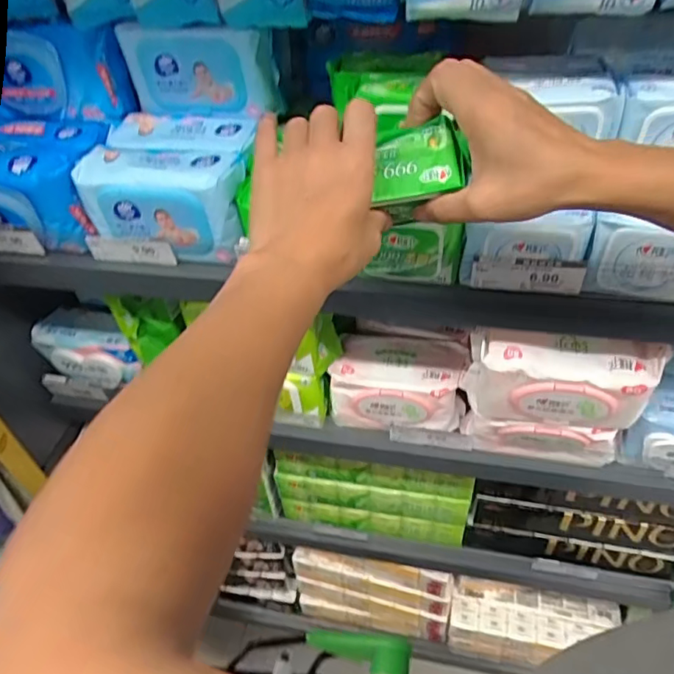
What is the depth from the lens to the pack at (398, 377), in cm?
73.8
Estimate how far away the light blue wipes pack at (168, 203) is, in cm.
58.0
